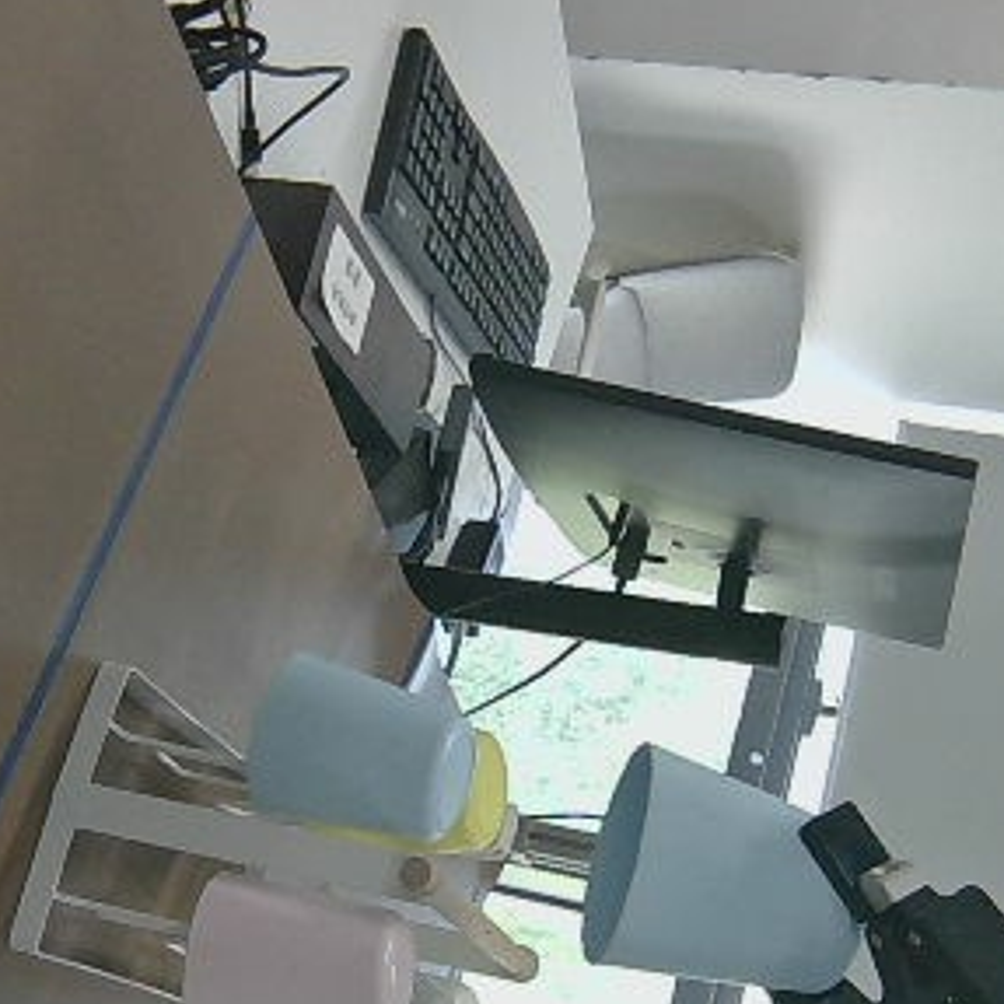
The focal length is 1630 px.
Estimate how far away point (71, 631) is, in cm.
69.2
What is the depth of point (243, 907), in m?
0.673
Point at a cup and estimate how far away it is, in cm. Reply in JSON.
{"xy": [704, 886], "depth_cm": 57.1}
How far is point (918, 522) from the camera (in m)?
1.048
